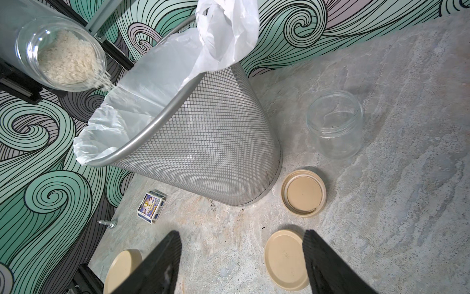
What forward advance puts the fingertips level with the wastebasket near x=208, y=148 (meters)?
0.122 meters.
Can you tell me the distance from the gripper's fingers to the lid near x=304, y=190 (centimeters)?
26.5 centimeters.
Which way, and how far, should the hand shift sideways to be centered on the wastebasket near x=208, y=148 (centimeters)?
Left by 4.1 centimeters.
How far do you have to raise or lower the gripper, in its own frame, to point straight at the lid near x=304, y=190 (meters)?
Down by 0.131 meters.
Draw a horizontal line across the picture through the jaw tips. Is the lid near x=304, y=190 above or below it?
Above.
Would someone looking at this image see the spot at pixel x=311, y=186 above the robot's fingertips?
Yes.
